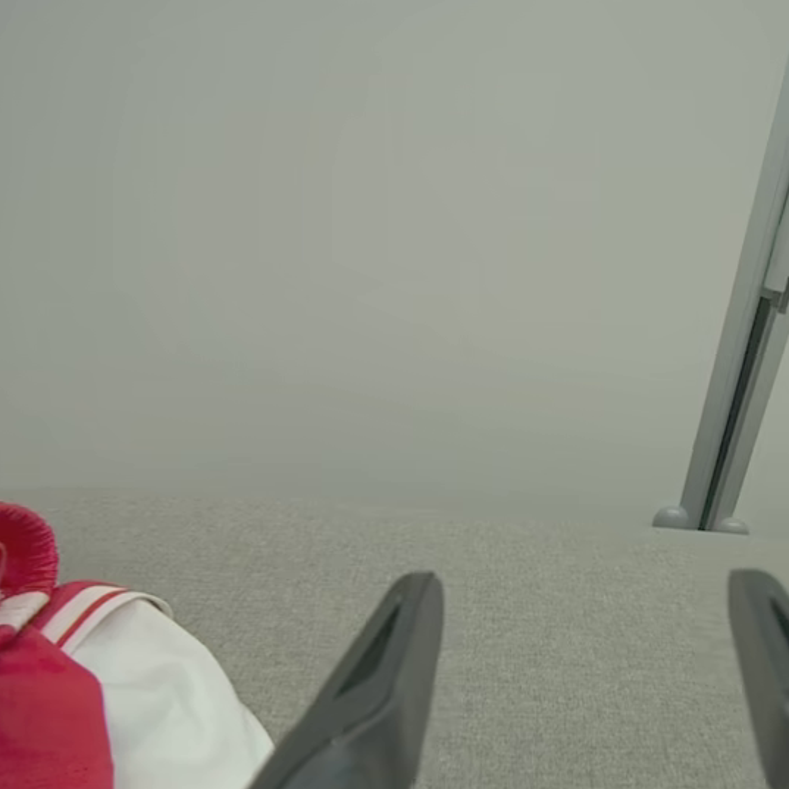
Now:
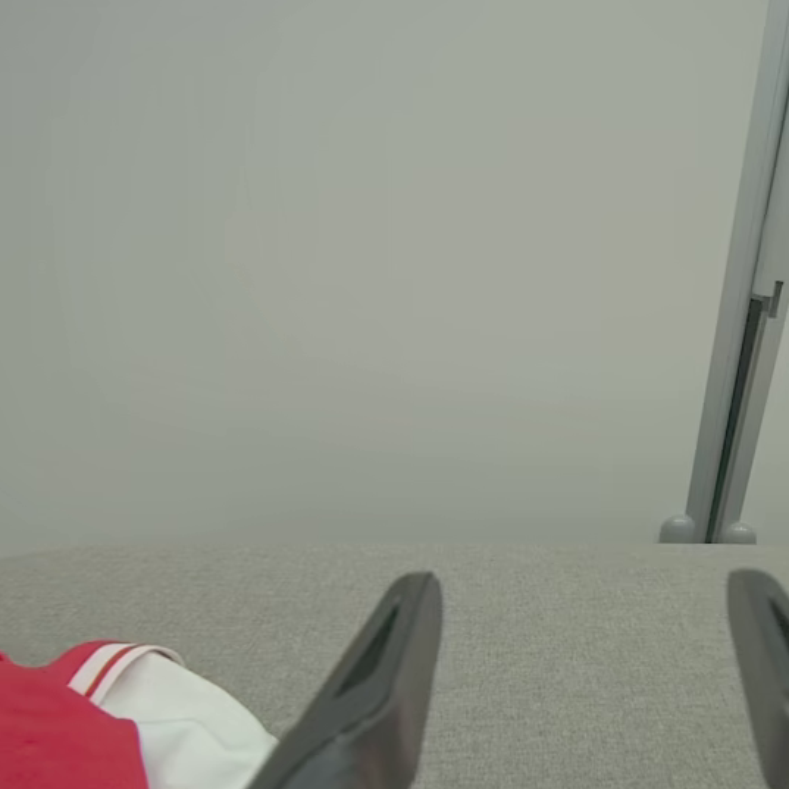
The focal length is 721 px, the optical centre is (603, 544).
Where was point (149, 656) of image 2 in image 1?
[134, 602]
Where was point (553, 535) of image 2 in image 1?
[545, 517]
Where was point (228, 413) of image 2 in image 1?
[224, 368]
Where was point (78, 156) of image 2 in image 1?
[89, 91]
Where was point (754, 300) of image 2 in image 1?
[764, 295]
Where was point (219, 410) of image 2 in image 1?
[215, 364]
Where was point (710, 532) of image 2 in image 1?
[703, 523]
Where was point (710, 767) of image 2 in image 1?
[705, 743]
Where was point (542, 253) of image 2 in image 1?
[556, 229]
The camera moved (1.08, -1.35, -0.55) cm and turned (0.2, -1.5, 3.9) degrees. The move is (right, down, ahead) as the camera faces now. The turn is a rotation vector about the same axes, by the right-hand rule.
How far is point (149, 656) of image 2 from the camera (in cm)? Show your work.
Same point in image 1: (134, 602)
Lens distortion: too large to triangulate
Estimated depth ≈ 29.9 cm
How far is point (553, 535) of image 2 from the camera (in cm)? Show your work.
Same point in image 1: (545, 517)
Lens distortion: small
With the camera's turn undone = (545, 517) rotated by (-0.2, 1.5, -3.9) degrees = (562, 523)
Parallax in y = 523 − 535 = -12 px
Pixels from centre = 523 − 544 = -21 px
Depth = (focal length × move down − pixels from centre × move ahead) / parallax = (721 × (-1.35) − (-21) × (-0.55)) / (-12) = (-973.35 − 11.55) / (-12) = -984.9 / (-12) = 82.1 cm
